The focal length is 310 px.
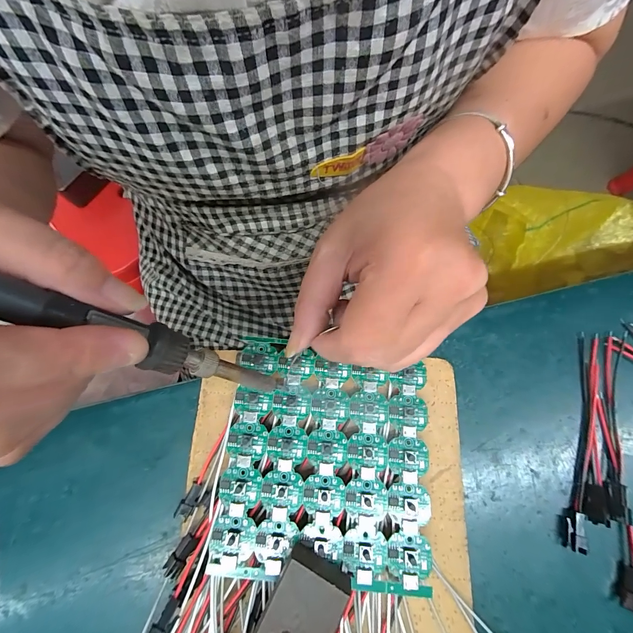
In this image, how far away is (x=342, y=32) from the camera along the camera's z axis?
0.13m

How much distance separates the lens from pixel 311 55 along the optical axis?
132 mm

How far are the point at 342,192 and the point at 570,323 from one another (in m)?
0.18

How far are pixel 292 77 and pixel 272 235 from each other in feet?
0.41

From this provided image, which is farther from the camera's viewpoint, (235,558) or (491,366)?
(491,366)

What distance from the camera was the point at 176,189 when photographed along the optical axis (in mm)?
196

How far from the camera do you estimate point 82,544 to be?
0.17m

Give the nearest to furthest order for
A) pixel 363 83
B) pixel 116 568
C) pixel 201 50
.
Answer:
pixel 201 50, pixel 363 83, pixel 116 568

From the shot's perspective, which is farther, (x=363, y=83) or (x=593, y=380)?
(x=593, y=380)

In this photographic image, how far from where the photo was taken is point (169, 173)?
7.04 inches

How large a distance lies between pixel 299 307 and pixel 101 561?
176mm

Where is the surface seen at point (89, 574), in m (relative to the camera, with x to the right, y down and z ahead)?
(-0.123, 0.140, 0.169)

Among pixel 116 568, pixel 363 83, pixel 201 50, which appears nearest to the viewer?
pixel 201 50

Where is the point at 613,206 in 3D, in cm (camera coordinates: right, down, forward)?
(47.8, -17.7, 50.3)

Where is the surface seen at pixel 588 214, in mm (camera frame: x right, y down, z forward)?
(430, -161, 495)

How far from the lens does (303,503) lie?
161 millimetres

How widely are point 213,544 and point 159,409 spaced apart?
0.266 ft

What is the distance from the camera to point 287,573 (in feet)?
0.45

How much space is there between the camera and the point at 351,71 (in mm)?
139

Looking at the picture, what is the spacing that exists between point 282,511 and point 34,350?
0.429 feet

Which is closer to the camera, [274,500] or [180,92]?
[180,92]

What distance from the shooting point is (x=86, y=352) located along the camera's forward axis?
96mm

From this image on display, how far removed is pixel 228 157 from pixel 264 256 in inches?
3.94
